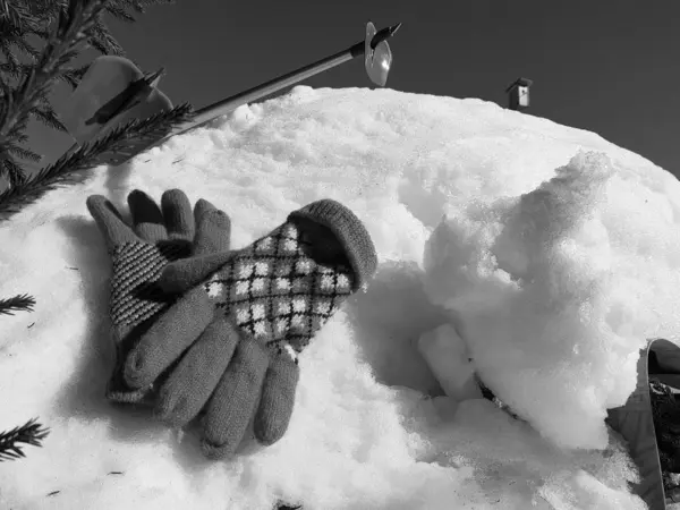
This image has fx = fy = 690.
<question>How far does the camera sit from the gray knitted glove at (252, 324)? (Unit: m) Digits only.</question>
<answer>0.594</answer>
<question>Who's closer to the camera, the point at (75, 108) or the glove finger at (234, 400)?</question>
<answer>glove finger at (234, 400)</answer>
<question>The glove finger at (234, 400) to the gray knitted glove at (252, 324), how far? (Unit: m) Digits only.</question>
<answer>0.072</answer>
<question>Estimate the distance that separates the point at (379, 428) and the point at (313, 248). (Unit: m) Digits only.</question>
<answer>0.172</answer>
